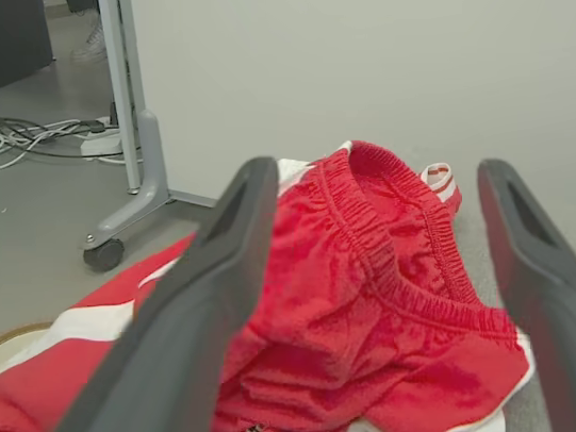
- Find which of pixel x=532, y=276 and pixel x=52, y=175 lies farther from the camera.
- In terms of distance to the camera, between pixel x=532, y=276 and pixel x=52, y=175 the larger belongs to pixel x=52, y=175.
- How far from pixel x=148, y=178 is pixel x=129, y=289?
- Measured in 3D, the distance from pixel x=129, y=289 to pixel x=148, y=178 is 79.7 centimeters.
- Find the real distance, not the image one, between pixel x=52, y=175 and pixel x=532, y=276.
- A straight line from pixel x=52, y=175 to pixel x=532, y=276 would be 147.8 centimeters long.
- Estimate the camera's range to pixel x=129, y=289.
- The depth of pixel x=129, y=289 is 36.2 centimeters.
